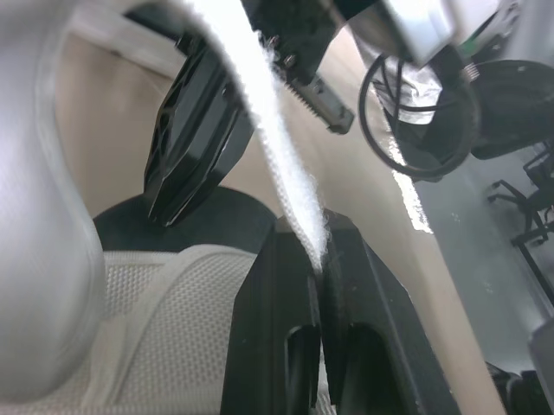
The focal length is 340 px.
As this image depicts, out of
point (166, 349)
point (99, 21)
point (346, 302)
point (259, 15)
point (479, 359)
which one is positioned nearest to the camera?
point (346, 302)

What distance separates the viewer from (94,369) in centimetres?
7.5

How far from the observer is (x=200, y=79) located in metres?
0.12

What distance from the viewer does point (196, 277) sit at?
10.2 cm

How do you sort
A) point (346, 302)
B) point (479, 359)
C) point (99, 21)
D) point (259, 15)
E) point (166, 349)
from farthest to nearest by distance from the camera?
point (479, 359) > point (99, 21) > point (259, 15) > point (166, 349) > point (346, 302)

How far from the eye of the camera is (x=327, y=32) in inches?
5.12

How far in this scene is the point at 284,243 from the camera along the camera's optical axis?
0.229 ft

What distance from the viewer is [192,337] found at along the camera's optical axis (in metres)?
0.09

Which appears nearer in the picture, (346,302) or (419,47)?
(346,302)

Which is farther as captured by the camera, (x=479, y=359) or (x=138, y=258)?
(x=479, y=359)

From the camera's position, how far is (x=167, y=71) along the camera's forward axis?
0.20 metres

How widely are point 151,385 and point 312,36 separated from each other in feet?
0.41

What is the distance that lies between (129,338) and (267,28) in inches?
4.33

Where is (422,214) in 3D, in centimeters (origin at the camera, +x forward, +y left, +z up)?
(32.2, -13.6, -0.9)

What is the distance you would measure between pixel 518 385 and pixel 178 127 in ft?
1.13

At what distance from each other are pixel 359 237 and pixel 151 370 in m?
0.06

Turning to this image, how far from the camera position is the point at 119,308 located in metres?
0.09

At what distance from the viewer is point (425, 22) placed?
0.307 feet

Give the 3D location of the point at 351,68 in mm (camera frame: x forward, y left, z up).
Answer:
(399, -84, 161)

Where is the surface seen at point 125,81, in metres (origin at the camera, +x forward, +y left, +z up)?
(0.189, 0.086, 0.069)

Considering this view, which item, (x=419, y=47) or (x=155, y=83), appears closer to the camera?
(x=419, y=47)

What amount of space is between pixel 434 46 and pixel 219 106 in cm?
7.3
